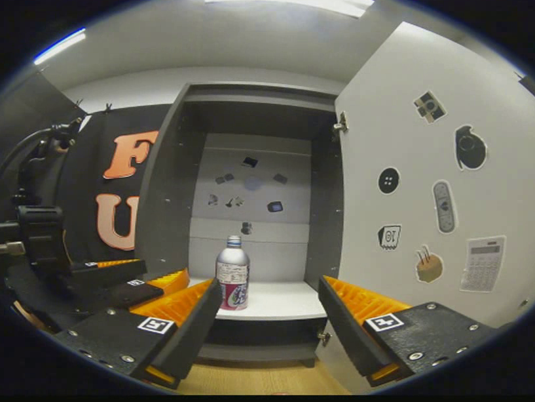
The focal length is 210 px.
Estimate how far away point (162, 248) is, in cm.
42.0
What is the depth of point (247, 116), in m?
0.567
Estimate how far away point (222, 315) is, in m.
0.370
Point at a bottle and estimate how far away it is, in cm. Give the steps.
Position in the image: (232, 259)
Opposite edges: (215, 272), (249, 272)
Size in the image = 249 - 215 = 34 px
Physical size ≈ 6.5 cm
Distance = focal length * physical size / size in the image = 210 * 6.5 / 34 = 40.1 cm
